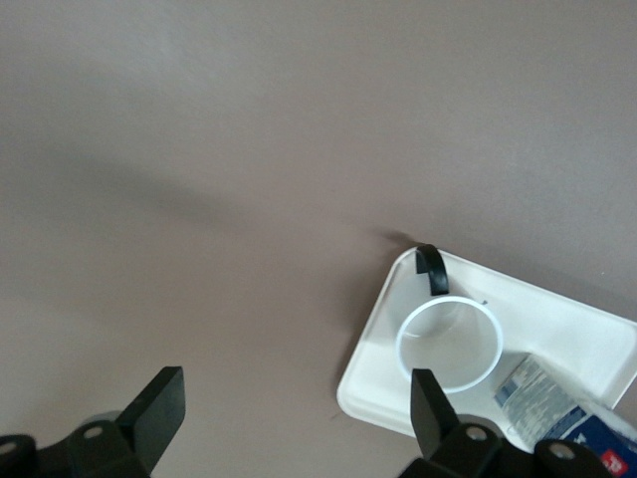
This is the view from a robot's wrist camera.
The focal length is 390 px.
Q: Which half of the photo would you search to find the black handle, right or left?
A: right
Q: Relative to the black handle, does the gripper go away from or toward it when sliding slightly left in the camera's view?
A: away from
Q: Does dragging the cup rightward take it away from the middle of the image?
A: yes
